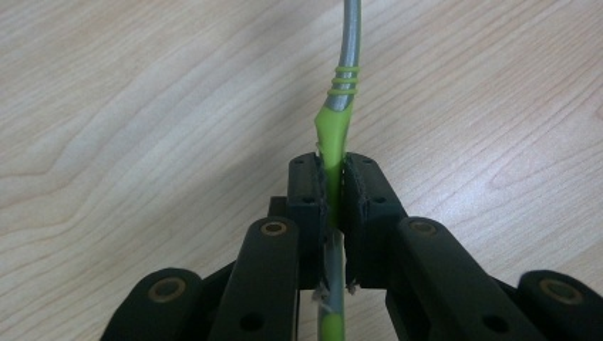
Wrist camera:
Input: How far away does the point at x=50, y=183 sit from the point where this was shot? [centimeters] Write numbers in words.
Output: Fourteen centimetres
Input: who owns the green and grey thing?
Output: i can't tell who owns it from a photo.
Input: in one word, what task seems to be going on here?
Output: grasping
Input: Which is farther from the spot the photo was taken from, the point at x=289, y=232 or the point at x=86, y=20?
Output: The point at x=86, y=20
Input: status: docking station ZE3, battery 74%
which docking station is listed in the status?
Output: the docking station listed is ZE3.
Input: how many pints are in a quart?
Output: two pints
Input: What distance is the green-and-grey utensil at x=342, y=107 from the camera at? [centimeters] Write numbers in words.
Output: Ten centimetres
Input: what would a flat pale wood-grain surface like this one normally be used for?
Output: it's normally used for resting things on or working on.
